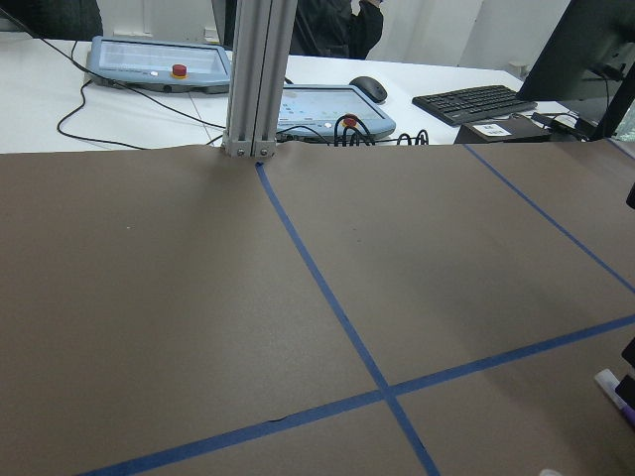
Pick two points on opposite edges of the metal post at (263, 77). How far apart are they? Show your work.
True size ≈ 6.2 cm
Edge pixels: (232, 73), (282, 80)
Apparent size = √((282 − 232)² + (80 − 73)²) = 50 px
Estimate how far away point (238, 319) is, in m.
0.413
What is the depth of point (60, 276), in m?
0.410
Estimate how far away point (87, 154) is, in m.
0.558
